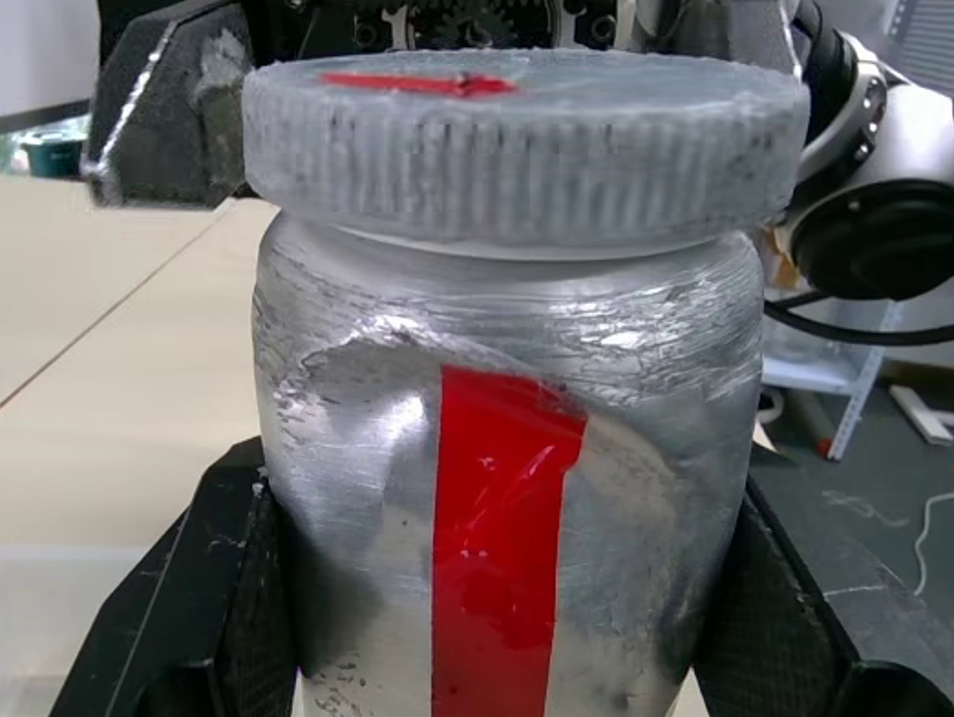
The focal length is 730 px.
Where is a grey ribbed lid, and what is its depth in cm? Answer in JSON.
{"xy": [609, 154], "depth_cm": 5.2}
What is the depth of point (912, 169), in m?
0.255
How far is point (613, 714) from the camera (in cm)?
7.3
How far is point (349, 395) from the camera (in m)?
0.063
